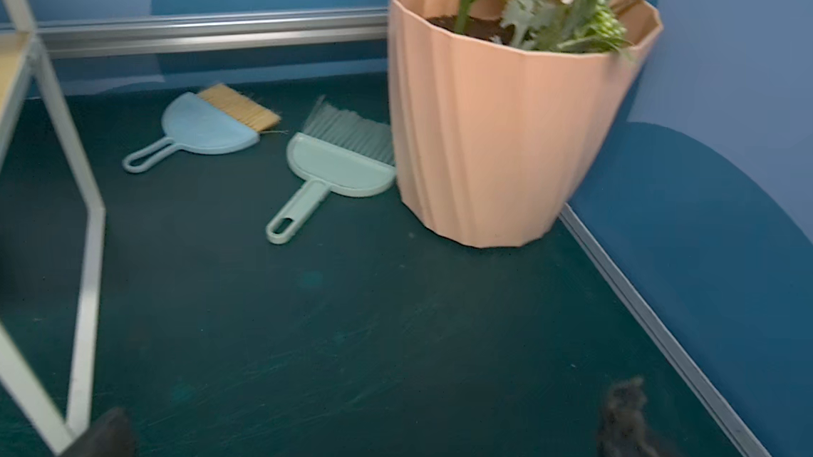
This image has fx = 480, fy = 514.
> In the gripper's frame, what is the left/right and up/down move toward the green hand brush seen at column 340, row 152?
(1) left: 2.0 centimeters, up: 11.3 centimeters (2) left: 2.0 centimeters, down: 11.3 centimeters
2
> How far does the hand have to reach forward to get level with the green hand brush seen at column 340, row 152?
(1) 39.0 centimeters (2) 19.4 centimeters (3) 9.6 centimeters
1
